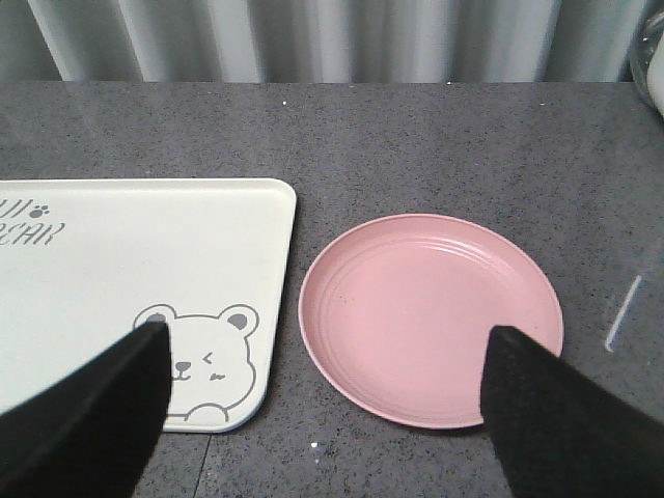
How far off is point x=504, y=40 from whoever took this picture?
A. 1.03 meters B. 1.59 meters C. 0.44 meters D. 0.67 meters
Answer:
D
Is point x=607, y=271 nearer to the camera than point x=35, y=426, or the other way round?
A. point x=607, y=271 B. point x=35, y=426
Answer:
B
Find the depth of point x=38, y=389.
A. 0.39 meters B. 0.18 meters C. 0.08 meters
Answer:
A
Does point x=135, y=446 or point x=380, y=104 sit farther from the camera?
A. point x=380, y=104 B. point x=135, y=446
Answer:
A
Need depth of point x=95, y=116 from the camera.
A. 1.14 meters B. 0.40 meters C. 0.68 meters
Answer:
C
What's the 3D distance point x=135, y=446 to point x=380, y=104?
A. 1.00 meters B. 1.65 meters C. 0.61 meters
Answer:
C
